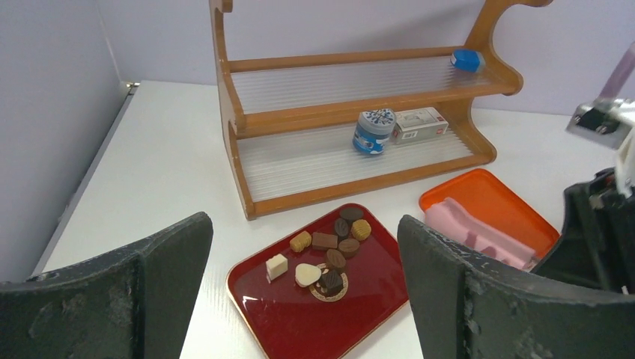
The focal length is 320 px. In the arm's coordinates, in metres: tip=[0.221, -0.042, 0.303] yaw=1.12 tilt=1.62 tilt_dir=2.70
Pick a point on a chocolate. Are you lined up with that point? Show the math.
Chocolate: pixel (325, 241)
Where the gripper would land if lowered straight down: below the picture
Gap right in the picture ~ 0.058 m
Gap up in the picture ~ 0.162 m
Picture right, in the arm's axes = (cos(yaw), sin(yaw)) = (cos(1.12), sin(1.12)) = (0.436, 0.900)
Picture up, in the arm's axes = (-sin(yaw), cos(yaw)) = (-0.900, 0.436)
Move = gap right * picture right + gap up * picture up = 0.058 * (0.436, 0.900) + 0.162 * (-0.900, 0.436) = (-0.121, 0.123) m
Target = tip + move = (0.221, -0.042) + (-0.121, 0.123) = (0.100, 0.081) m
Distance to move = sqrt((-0.121)**2 + 0.123**2) = 0.173 m
Lined up (within 0.02 m)? 0.173 >= 0.02, so no
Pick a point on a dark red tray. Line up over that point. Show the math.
Dark red tray: pixel (305, 328)
Where the gripper would land if lowered straight down: below the picture
Gap right in the picture ~ 0.036 m
Gap up in the picture ~ 0.045 m
Picture right, in the arm's axes = (cos(yaw), sin(yaw)) = (cos(1.12), sin(1.12)) = (0.436, 0.900)
Picture up, in the arm's axes = (-sin(yaw), cos(yaw)) = (-0.900, 0.436)
Move = gap right * picture right + gap up * picture up = 0.036 * (0.436, 0.900) + 0.045 * (-0.900, 0.436) = (-0.025, 0.052) m
Target = tip + move = (0.221, -0.042) + (-0.025, 0.052) = (0.196, 0.010) m
Distance to move = sqrt((-0.025)**2 + 0.052**2) = 0.058 m
Lined up already (within 0.02 m)? 0.058 >= 0.02, so no
